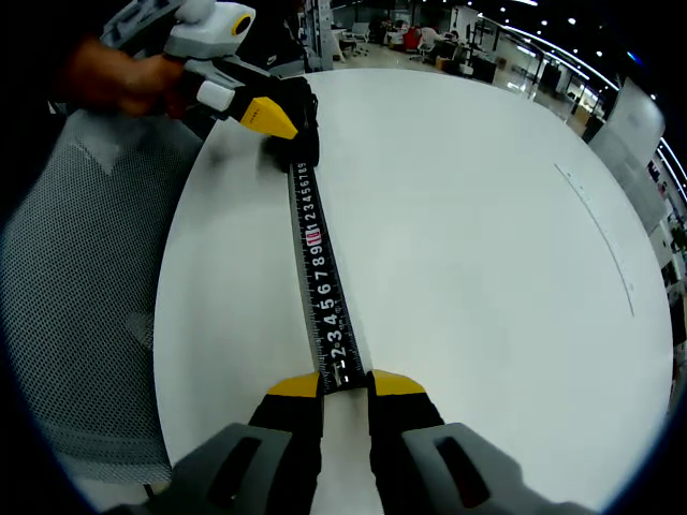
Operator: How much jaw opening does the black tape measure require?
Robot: 2.4 cm.
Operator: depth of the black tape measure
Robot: 12.6 cm.
